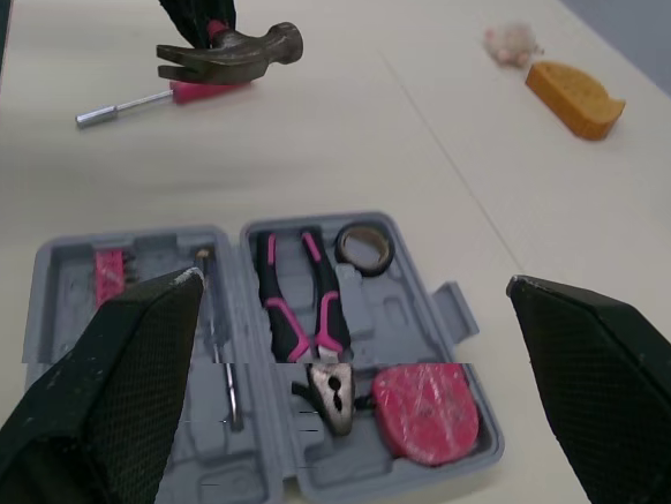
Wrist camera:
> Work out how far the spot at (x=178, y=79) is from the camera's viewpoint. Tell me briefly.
Maybe 22.4 centimetres.
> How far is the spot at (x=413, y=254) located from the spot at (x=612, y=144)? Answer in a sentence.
I'd say 32.2 centimetres.
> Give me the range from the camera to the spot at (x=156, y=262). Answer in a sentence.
Its depth is about 29.2 centimetres.
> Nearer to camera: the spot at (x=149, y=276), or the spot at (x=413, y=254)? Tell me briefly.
Closer: the spot at (x=149, y=276)
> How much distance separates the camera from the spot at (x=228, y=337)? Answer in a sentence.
The depth is 26.6 centimetres.
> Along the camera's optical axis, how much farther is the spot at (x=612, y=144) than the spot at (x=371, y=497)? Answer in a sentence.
The spot at (x=612, y=144) sits 27.1 centimetres further back.
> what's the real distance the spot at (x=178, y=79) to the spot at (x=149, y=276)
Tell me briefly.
About 12.6 centimetres, straight-line.
